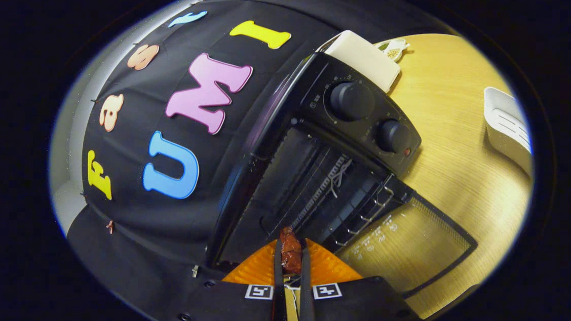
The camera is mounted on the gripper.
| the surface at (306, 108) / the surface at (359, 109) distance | 4.0 cm |
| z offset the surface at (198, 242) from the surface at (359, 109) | 60.9 cm |
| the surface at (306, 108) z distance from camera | 11.0 cm |
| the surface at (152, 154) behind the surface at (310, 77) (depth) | 49.9 cm |
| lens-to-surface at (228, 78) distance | 59.0 cm |
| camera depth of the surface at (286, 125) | 11.4 cm |
